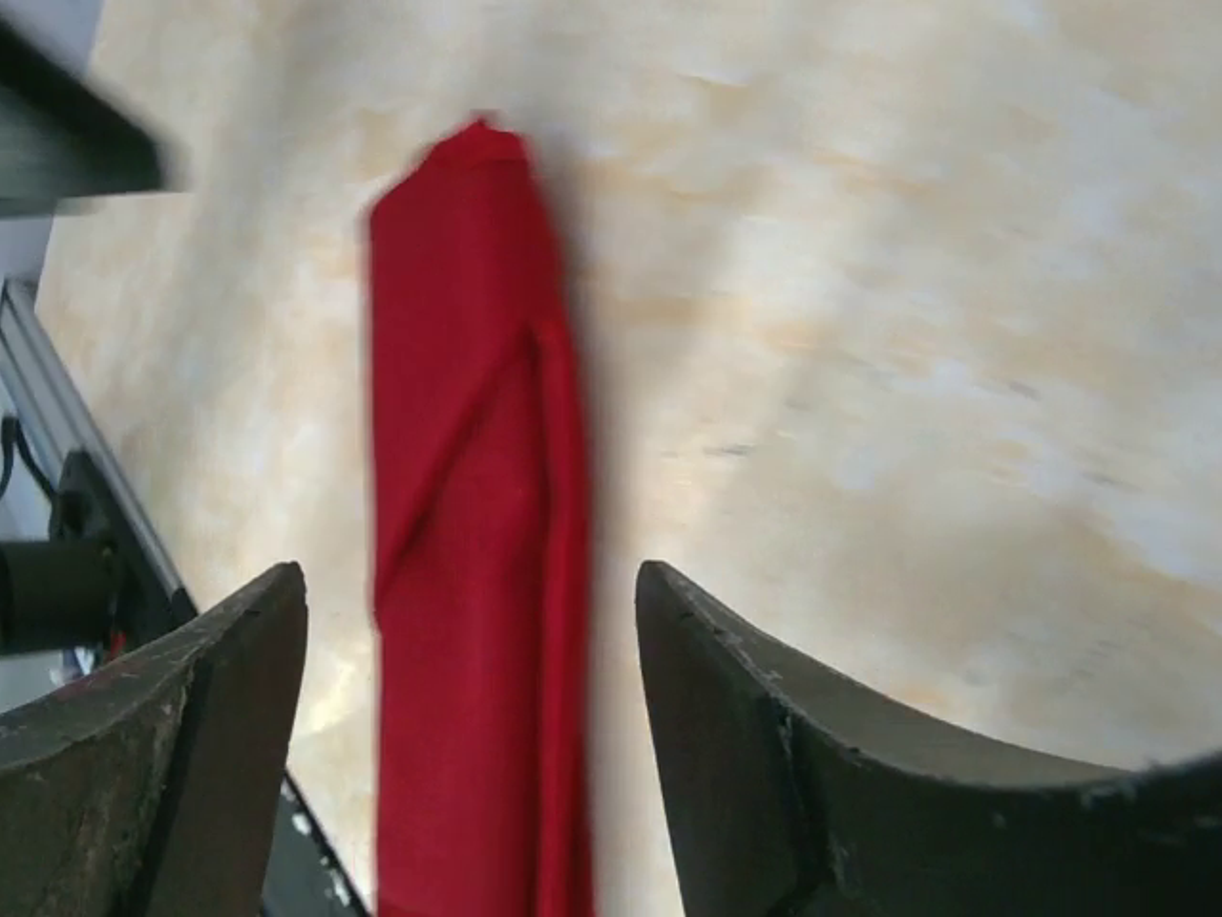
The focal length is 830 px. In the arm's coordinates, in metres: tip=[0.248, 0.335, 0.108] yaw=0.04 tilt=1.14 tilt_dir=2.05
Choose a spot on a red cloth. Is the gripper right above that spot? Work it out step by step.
Red cloth: at (472, 358)
Spot straight below the gripper: (712, 567)
Error right in the image ≈ -0.057 m
Error up in the image ≈ 0.058 m
Image right, in the arm's axes = (cos(yaw), sin(yaw)) = (cos(0.04), sin(0.04)) = (0.999, 0.040)
Image up, in the arm's axes = (-sin(yaw), cos(yaw)) = (-0.040, 0.999)
Move = error right × image right + error up × image up = -0.057 × (0.999, 0.040) + 0.058 × (-0.040, 0.999) = (-0.059, 0.056) m
Target = tip + move = (0.248, 0.335) + (-0.059, 0.056) = (0.189, 0.391) m
Length of the move = √((-0.059)² + 0.056²) = 0.081 m
Lined up (within 0.02 m)? 0.081 ≥ 0.02, so no
